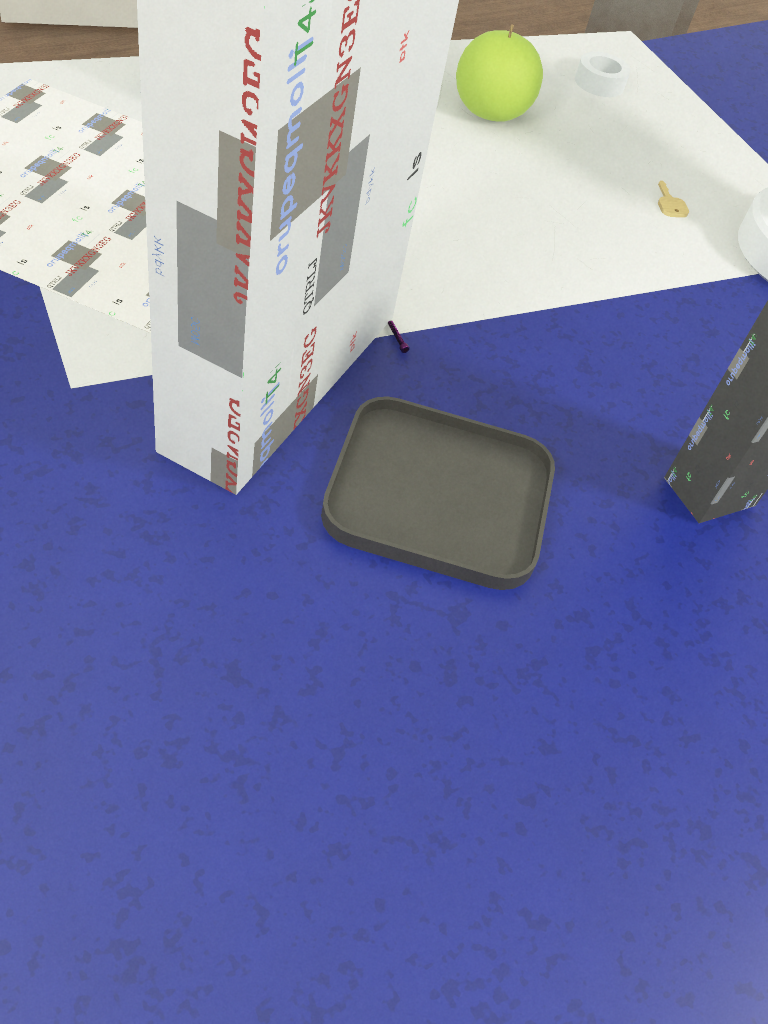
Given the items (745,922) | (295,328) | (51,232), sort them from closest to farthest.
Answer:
1. (745,922)
2. (295,328)
3. (51,232)

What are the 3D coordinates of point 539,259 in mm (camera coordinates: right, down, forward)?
(120, -195, 756)

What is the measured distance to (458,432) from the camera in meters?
0.62

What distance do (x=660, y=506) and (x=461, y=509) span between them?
0.13 metres

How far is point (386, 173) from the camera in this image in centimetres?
54.0

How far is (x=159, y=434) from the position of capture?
56.4cm

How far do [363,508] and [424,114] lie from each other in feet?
0.74

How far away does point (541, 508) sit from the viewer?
593 millimetres

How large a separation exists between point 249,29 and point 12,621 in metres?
0.30

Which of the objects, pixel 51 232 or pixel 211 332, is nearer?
pixel 211 332

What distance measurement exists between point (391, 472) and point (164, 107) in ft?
0.84

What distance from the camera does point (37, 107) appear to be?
77.8cm

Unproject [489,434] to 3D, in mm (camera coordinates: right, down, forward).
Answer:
(67, -49, 622)

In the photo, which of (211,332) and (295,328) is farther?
(295,328)

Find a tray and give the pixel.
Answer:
[440, 493]

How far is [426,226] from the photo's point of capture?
2.493ft

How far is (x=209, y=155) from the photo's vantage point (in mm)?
408

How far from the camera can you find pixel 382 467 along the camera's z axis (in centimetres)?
59.5
